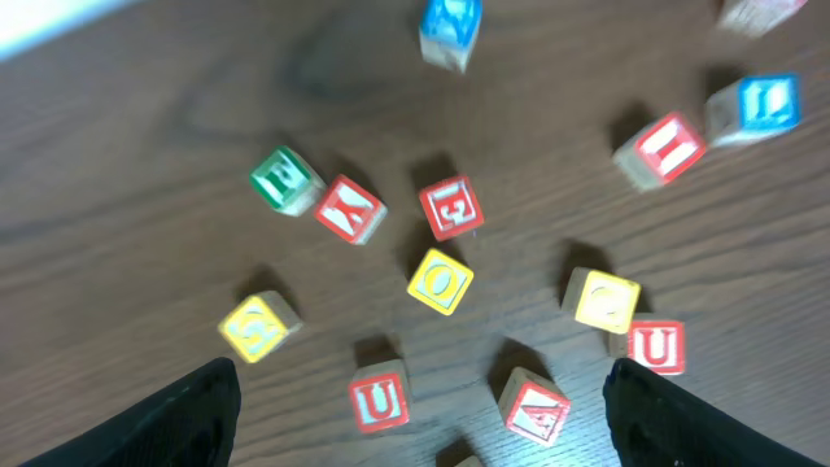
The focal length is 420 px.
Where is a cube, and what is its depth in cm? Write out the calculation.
Pixel: (667, 147)
Edges: (641, 130), (677, 174)
Apparent span = √((677 − 641)² + (174 − 130)²) = 57 px
Real span ≈ 3.3 cm
Depth = focal length × real span ÷ apparent span = 420 × 3.3 ÷ 57 = 24.3 cm
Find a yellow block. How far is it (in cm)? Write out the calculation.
Pixel: (252, 328)
Edges: (234, 310), (272, 348)
Apparent span = √((272 − 234)² + (348 − 310)²) = 54 px
Real span ≈ 3.2 cm
Depth = focal length × real span ÷ apparent span = 420 × 3.2 ÷ 54 = 24.9 cm
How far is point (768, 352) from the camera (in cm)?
26.4
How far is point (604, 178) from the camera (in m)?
0.273
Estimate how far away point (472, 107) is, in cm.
27.9
